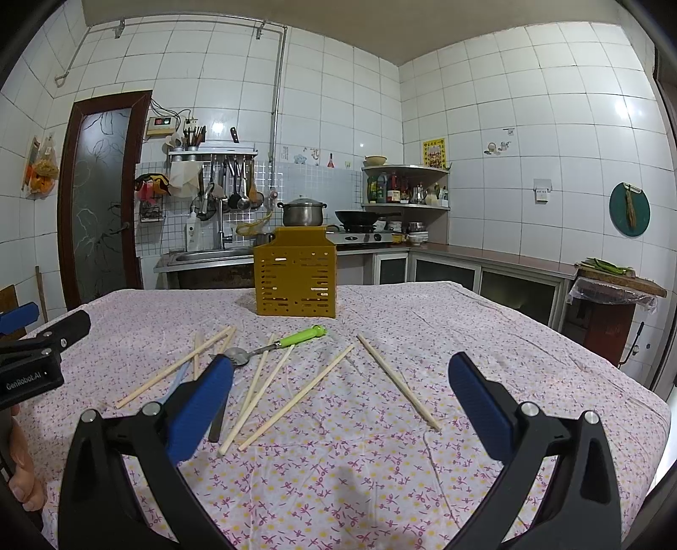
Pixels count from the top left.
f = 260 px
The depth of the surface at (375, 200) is 213 cm.
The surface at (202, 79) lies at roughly 123 cm from the camera.
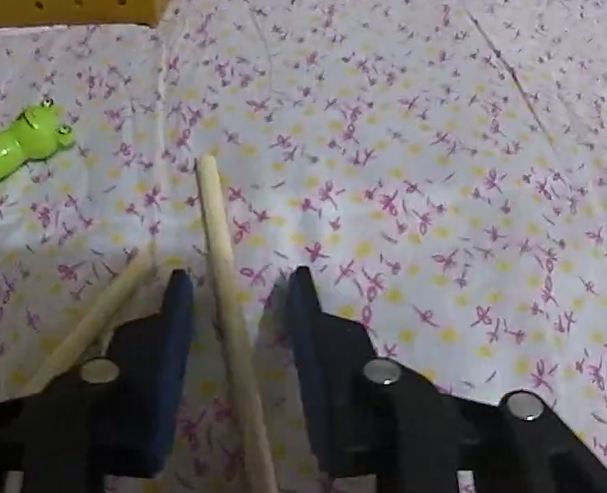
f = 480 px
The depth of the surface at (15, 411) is 7 cm.
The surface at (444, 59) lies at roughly 18 cm from the camera.
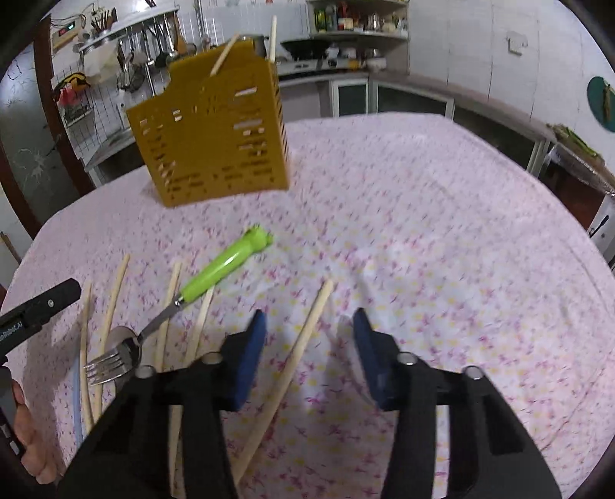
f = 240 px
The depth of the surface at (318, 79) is 95 cm.
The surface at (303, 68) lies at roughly 93 cm from the camera.
